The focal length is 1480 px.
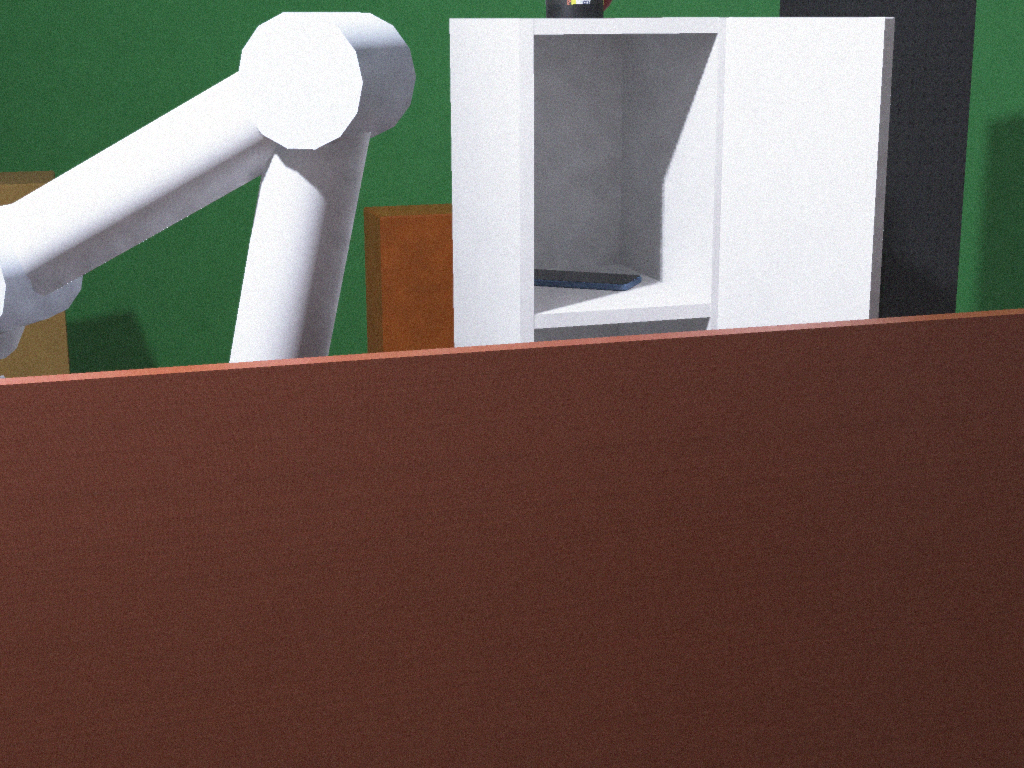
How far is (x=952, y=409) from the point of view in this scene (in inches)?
48.67

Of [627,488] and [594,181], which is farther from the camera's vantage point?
[594,181]

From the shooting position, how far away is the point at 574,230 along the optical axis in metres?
1.891

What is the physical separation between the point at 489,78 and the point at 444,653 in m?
0.732

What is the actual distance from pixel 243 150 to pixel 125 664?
1.346ft

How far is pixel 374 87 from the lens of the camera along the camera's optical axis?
1157 mm

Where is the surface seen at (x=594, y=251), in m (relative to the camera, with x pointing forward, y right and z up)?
(1.906, 0.106, 0.170)

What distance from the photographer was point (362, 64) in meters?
1.136

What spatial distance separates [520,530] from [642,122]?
0.807 metres

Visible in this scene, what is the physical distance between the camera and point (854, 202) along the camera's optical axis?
147.1 centimetres

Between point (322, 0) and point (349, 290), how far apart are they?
86.5cm

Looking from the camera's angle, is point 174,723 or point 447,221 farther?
point 447,221

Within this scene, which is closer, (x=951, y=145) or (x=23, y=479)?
(x=23, y=479)

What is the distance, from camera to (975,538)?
50.11 inches

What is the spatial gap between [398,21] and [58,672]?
137.17 inches

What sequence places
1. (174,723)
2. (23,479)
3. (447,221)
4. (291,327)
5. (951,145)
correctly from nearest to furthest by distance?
(23,479), (174,723), (291,327), (951,145), (447,221)

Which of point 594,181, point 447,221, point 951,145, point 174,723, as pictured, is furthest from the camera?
point 447,221

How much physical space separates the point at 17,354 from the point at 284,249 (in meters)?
2.045

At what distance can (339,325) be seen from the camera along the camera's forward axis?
4598 mm

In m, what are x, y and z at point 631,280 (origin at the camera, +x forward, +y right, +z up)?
(1.756, 0.141, 0.122)

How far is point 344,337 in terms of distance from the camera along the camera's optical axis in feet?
15.101

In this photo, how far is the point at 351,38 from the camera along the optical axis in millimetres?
1137

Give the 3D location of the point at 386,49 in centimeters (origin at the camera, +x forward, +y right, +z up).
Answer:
(118.6, -10.0, 26.7)
